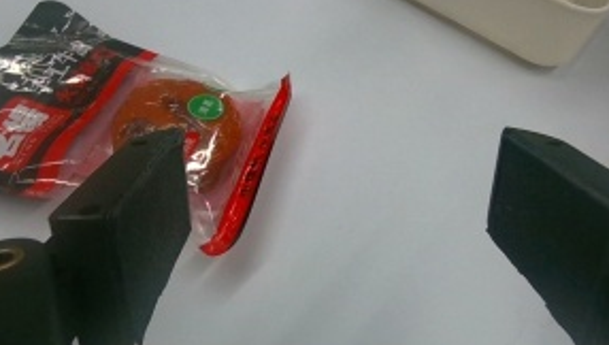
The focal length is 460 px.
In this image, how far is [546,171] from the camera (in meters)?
0.087

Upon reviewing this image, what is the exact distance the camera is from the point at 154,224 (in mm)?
86

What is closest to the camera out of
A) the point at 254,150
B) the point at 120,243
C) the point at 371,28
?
the point at 120,243

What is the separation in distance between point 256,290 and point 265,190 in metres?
0.051

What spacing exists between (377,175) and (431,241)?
0.044 m

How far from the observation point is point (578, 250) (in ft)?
0.264

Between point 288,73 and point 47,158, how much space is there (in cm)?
12.5

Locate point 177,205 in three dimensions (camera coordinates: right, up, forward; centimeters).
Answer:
(-2.6, -0.7, 9.6)

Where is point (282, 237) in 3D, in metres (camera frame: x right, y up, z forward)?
(-0.010, -0.029, 0.208)

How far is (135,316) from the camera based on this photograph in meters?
0.077

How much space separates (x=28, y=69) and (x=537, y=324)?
10.67 inches

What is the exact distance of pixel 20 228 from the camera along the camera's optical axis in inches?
7.62

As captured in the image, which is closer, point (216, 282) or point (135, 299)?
point (135, 299)

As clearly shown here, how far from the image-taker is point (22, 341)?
0.182 ft

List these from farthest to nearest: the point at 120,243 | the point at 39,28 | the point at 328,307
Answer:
1. the point at 39,28
2. the point at 328,307
3. the point at 120,243

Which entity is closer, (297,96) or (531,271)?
(531,271)

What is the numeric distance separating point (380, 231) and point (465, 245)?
0.042 m

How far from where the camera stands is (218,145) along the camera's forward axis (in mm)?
212

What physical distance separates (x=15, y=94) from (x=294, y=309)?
0.169 meters

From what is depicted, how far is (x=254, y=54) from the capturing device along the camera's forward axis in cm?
28.5

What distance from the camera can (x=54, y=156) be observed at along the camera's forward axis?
201 millimetres

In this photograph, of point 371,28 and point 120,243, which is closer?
point 120,243

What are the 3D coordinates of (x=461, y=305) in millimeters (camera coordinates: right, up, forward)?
(68, -58, 200)
